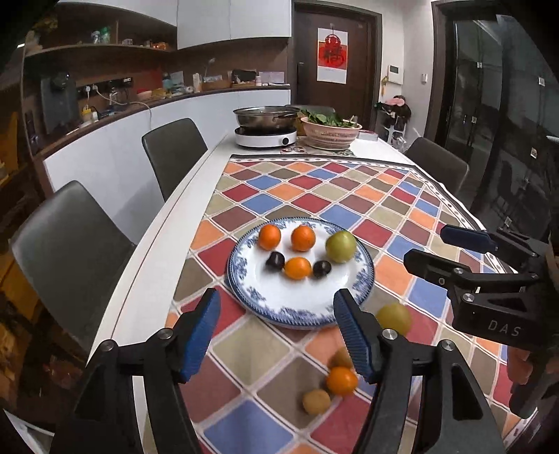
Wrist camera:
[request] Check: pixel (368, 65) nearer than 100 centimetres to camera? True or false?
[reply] false
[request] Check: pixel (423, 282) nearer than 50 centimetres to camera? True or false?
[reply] true
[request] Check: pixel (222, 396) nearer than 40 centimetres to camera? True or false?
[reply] true
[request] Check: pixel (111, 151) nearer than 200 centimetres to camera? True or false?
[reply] true
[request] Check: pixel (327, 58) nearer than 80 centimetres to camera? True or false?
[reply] false
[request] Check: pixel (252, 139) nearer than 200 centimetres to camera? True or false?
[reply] true
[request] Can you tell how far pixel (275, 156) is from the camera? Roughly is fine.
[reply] roughly 71 centimetres
